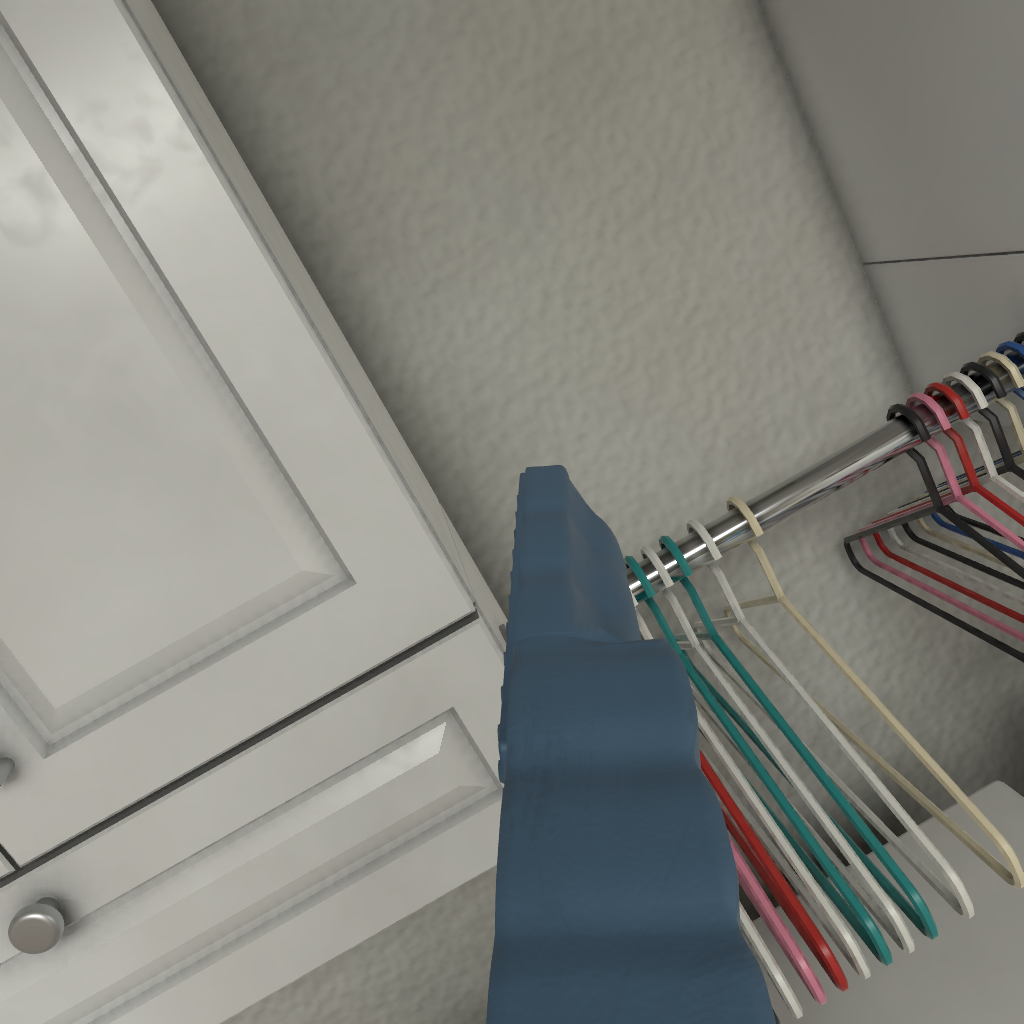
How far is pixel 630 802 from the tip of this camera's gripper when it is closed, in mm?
107

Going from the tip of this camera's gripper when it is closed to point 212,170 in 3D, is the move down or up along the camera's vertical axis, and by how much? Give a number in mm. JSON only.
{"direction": "up", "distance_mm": 178}

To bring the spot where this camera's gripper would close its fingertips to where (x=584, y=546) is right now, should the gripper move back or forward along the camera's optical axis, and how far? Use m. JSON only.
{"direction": "back", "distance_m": 0.035}

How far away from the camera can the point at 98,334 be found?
0.464m

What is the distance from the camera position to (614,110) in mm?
778

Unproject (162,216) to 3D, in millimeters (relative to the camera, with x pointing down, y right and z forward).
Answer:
(-148, -176, 456)

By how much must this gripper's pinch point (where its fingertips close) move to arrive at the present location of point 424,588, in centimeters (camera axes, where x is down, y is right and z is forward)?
(3.7, -5.3, 32.8)

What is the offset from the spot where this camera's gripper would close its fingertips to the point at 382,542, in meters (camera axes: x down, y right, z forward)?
(0.010, -0.076, 0.318)

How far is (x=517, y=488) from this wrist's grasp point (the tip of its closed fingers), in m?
0.646

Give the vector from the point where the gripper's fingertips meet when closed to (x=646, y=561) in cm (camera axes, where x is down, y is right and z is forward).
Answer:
(2.7, 9.1, 44.0)

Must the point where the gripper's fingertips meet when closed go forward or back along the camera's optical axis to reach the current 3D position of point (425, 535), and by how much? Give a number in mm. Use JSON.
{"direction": "forward", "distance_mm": 321}

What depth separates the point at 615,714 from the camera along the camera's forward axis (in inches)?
4.06

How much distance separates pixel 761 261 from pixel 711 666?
0.397m

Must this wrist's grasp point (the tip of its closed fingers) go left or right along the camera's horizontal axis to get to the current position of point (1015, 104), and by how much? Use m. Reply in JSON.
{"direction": "right", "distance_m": 0.314}

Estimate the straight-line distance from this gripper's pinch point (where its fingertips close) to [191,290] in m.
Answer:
0.342

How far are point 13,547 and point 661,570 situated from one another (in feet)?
1.284

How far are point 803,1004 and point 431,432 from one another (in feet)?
1.734

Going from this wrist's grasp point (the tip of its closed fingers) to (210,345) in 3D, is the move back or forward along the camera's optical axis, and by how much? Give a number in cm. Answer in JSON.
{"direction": "forward", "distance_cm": 28.0}

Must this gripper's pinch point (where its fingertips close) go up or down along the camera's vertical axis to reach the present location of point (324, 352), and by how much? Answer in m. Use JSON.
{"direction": "up", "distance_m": 0.092}

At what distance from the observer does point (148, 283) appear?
1.533 feet
